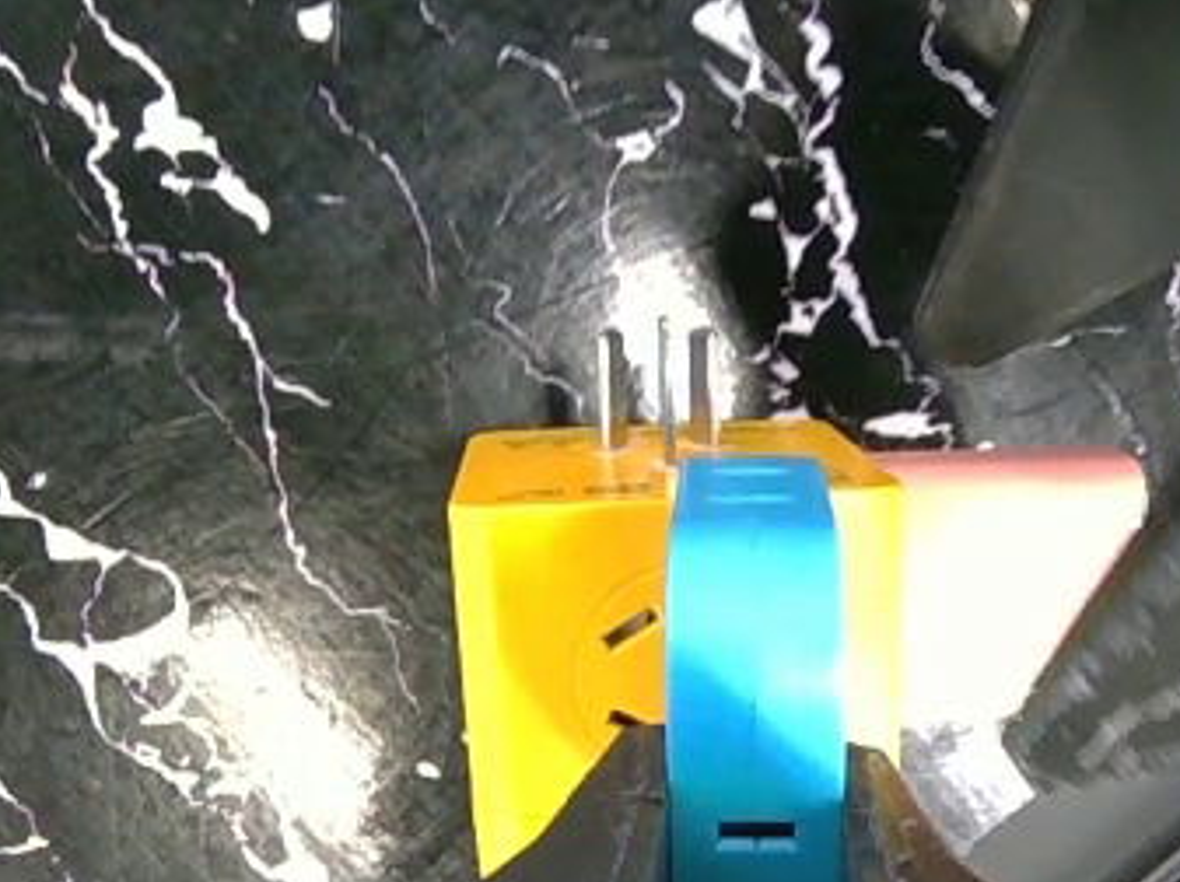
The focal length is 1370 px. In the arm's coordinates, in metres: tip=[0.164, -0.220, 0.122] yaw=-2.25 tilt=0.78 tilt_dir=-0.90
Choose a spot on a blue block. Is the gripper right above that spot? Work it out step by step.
Blue block: pixel (758, 610)
Going straight down, the gripper lands at: (764, 774)
Gap right in the picture: about -0.006 m
Gap up in the picture: about 0.021 m
Picture right, in the arm's axes = (cos(yaw), sin(yaw)) = (cos(-2.25), sin(-2.25)) = (-0.628, -0.778)
Picture up, in the arm's axes = (-sin(yaw), cos(yaw)) = (0.778, -0.628)
Move = gap right * picture right + gap up * picture up = -0.006 * (-0.628, -0.778) + 0.021 * (0.778, -0.628) = (0.020, -0.009) m
New position = tip + move = (0.164, -0.220) + (0.020, -0.009) = (0.184, -0.229) m
Length of the move = sqrt(0.020^2 + (-0.009)^2) = 0.022 m
Lined up (within 0.02 m)? 0.022 >= 0.02, so no
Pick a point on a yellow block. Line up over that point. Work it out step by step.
Yellow block: pixel (554, 516)
Going straight down, the gripper lands at: (764, 774)
Gap right in the picture: about -0.021 m
Gap up in the picture: about 0.027 m
Picture right, in the arm's axes = (cos(yaw), sin(yaw)) = (cos(-2.25), sin(-2.25)) = (-0.628, -0.778)
Picture up, in the arm's axes = (-sin(yaw), cos(yaw)) = (0.778, -0.628)
Move = gap right * picture right + gap up * picture up = -0.021 * (-0.628, -0.778) + 0.027 * (0.778, -0.628) = (0.034, -0.001) m
New position = tip + move = (0.164, -0.220) + (0.034, -0.001) = (0.198, -0.221) m
Length of the move = sqrt(0.034^2 + (-0.001)^2) = 0.034 m
Lined up before the move (within 0.02 m)? 0.034 >= 0.02, so no
